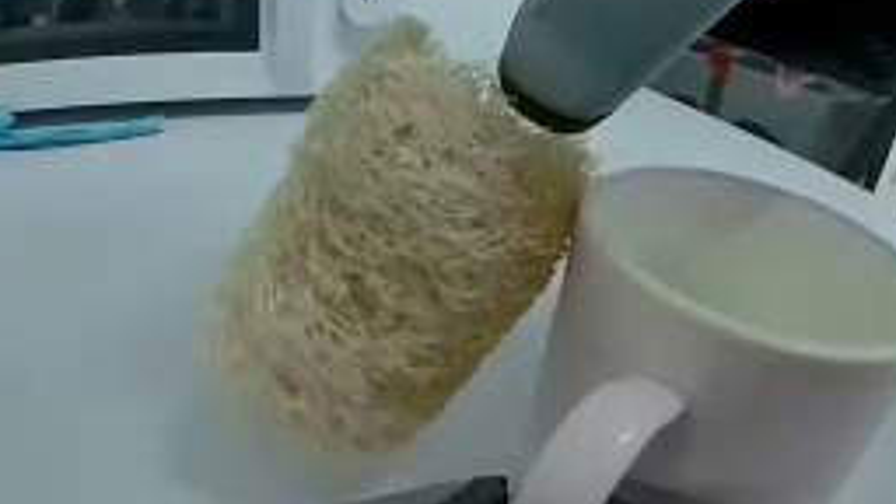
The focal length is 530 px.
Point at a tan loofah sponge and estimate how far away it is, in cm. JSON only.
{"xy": [414, 225], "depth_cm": 9.9}
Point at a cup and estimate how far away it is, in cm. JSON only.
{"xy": [733, 348], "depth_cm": 7.7}
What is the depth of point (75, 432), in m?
0.130
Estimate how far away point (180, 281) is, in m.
0.207
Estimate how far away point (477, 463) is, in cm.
15.5
